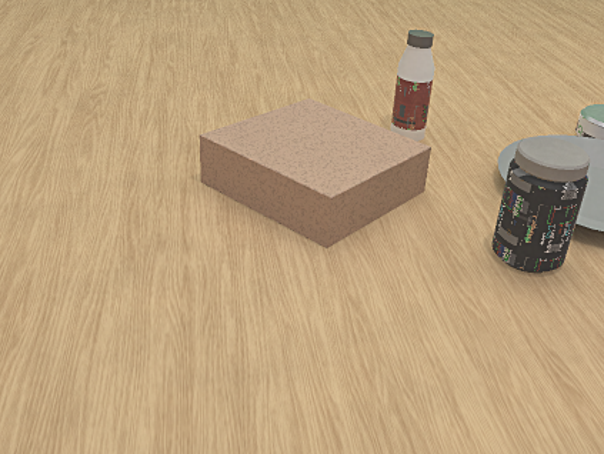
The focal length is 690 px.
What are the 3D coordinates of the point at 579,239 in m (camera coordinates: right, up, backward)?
(0.276, -0.012, -0.659)

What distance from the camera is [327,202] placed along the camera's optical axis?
1.971 ft

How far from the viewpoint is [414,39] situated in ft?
2.557

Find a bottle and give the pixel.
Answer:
[413,86]

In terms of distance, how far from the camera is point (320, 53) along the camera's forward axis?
110.7 cm

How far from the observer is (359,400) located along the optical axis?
46.7 cm

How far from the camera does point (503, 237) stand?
1.978 ft

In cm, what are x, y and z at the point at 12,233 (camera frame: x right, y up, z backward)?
(-24.4, -0.5, -62.4)

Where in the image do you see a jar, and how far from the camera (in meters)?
(540, 203), 0.563 meters

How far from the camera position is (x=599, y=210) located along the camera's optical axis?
0.703 metres

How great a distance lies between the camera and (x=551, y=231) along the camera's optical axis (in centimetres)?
57.4

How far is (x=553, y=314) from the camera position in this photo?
0.554 m
